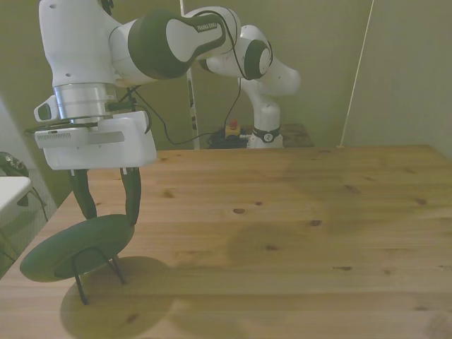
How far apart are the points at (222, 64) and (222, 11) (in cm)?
15.0
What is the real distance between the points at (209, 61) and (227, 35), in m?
0.148
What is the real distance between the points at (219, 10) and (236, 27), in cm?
6.4
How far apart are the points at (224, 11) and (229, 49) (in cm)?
10.2
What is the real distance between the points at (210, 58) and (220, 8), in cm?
14.9
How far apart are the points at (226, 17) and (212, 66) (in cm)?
16.5
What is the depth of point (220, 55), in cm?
74.6
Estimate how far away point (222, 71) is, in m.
0.786
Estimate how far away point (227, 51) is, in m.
0.730
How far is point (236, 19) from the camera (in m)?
0.683
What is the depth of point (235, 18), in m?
0.675
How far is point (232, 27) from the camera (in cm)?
65.4
